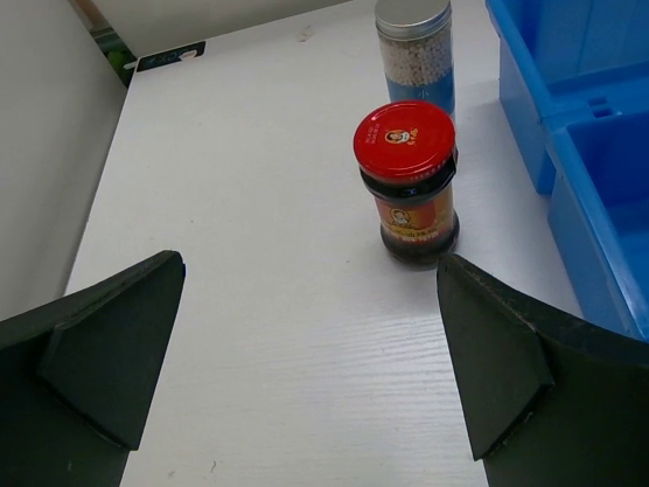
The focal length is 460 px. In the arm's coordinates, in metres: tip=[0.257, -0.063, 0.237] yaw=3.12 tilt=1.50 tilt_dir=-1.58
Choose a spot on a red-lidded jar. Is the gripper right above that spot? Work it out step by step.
Red-lidded jar: at (404, 141)
Spot straight below the gripper: (389, 413)
Gap right in the picture ~ 0.036 m
Gap up in the picture ~ 0.134 m
Picture right, in the arm's axes = (cos(yaw), sin(yaw)) = (cos(3.12), sin(3.12)) = (-1.000, 0.022)
Picture up, in the arm's axes = (-sin(yaw), cos(yaw)) = (-0.022, -1.000)
Move = gap right * picture right + gap up * picture up = 0.036 * (-1.000, 0.022) + 0.134 * (-0.022, -1.000) = (-0.039, -0.133) m
Goal = tip + move = (0.257, -0.063) + (-0.039, -0.133) = (0.218, -0.196) m
Distance to move = sqrt((-0.039)**2 + (-0.133)**2) = 0.139 m
Lined up (within 0.02 m)? 0.139 >= 0.02, so no
